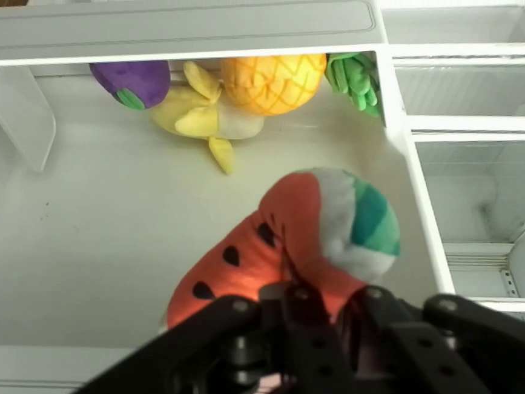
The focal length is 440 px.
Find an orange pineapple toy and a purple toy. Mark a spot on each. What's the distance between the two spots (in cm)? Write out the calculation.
Orange pineapple toy: at (270, 82), depth ≈ 39.5 cm
Purple toy: at (135, 80), depth ≈ 41.9 cm
Offset across the image ≈ 12.5 cm
Depth offset = 41.9 − 39.5 = 2.4 cm
Total distance = √(offset across the image² + depth offset²) = √(12.5² + 2.4²) = 12.7 cm
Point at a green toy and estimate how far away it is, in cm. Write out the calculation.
Location: (350, 67)
Edge pixels: (332, 86), (378, 83)
Size in the image = √((378 − 332)² + (86 − 83)²) = 46 px
True size ≈ 4.2 cm
Depth = focal length × true size / size in the image = 440 × 4.2 / 46 = 40.2 cm
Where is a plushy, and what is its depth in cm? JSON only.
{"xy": [321, 226], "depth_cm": 14.2}
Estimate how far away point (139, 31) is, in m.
0.396
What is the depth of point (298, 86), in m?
0.397
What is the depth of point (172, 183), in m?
0.497
